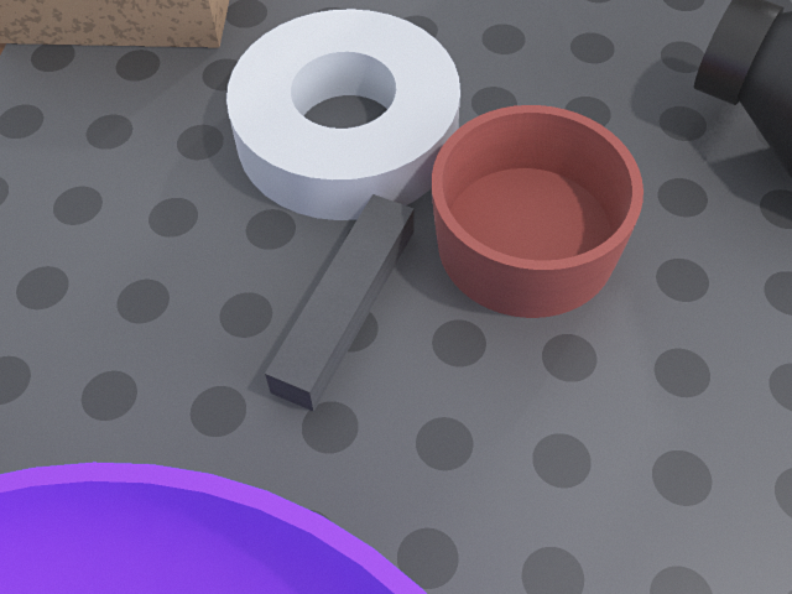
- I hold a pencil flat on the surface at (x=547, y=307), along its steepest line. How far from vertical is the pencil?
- 6 degrees.
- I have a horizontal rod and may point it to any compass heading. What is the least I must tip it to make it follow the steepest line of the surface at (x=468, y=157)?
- 85 degrees.
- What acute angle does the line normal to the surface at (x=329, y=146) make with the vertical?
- 0 degrees.
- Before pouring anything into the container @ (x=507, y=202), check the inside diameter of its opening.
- 5.1 cm.
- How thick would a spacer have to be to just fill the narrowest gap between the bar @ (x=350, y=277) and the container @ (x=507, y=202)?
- 0.6 cm.
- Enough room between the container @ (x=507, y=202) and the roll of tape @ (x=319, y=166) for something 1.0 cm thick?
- No.
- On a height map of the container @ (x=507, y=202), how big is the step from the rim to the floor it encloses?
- 2.2 cm.
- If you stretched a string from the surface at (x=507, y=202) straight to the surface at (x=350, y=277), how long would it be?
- 5.5 cm.
